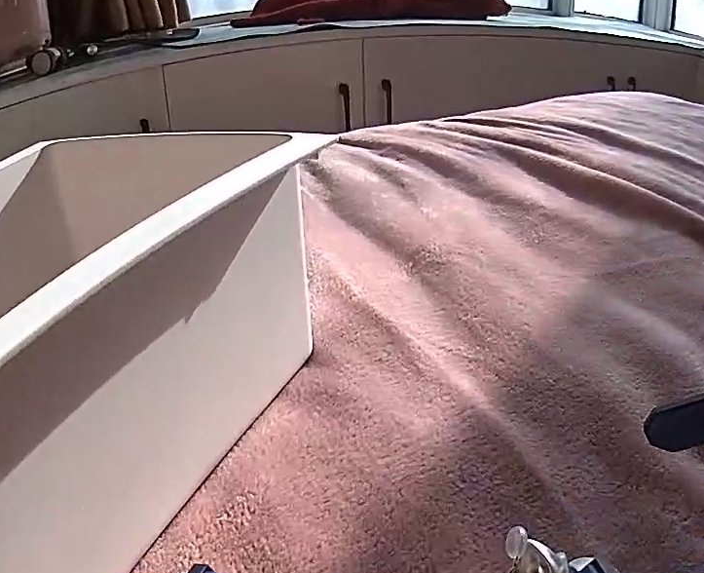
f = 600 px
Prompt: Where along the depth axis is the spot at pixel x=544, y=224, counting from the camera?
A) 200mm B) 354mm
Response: B) 354mm

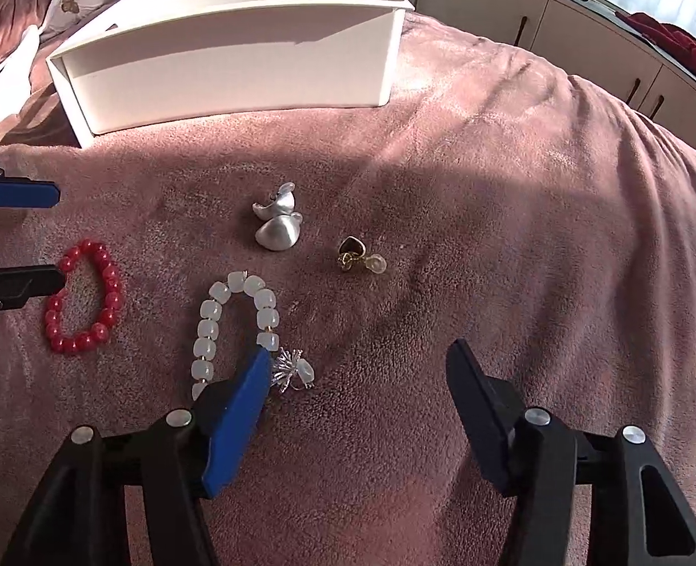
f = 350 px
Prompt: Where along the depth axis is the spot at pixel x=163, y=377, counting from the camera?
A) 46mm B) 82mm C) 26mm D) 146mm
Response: D) 146mm

